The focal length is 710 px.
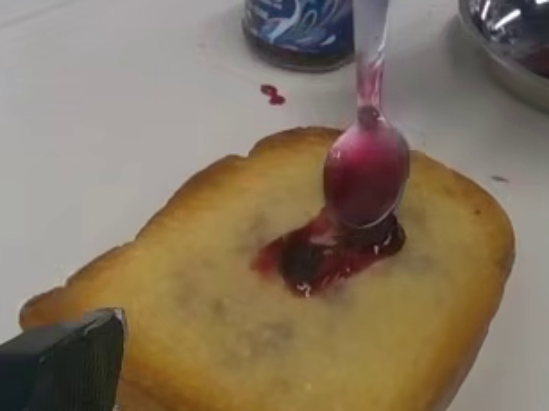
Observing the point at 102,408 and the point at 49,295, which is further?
the point at 49,295

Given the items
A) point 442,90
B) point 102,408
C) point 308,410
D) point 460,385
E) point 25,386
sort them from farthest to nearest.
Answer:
point 442,90 → point 460,385 → point 308,410 → point 102,408 → point 25,386

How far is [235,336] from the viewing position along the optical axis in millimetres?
191

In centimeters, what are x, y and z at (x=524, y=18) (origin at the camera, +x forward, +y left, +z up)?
(36.5, -12.8, 9.5)

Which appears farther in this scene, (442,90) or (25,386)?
(442,90)

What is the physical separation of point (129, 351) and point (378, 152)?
0.09m

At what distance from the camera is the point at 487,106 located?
317 mm

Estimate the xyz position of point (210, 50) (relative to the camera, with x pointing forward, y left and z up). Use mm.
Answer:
(336, 29, 70)

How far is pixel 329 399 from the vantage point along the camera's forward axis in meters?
0.18

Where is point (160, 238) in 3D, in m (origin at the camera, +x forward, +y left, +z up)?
(0.217, 0.034, -0.011)

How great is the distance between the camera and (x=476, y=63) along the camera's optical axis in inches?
13.53

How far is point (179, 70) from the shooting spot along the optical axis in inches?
12.66

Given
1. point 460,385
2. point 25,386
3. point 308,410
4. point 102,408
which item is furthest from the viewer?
point 460,385

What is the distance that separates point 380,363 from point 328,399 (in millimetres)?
19

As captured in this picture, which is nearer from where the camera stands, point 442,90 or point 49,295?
point 49,295

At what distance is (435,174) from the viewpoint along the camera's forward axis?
250 mm

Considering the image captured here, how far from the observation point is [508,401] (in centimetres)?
20.1

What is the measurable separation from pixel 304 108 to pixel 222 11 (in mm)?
88

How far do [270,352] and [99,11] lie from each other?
0.752 feet

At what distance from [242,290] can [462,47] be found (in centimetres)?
20.9

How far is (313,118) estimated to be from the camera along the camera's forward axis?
0.30 meters

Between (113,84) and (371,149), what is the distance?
5.85 inches

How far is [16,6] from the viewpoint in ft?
1.16
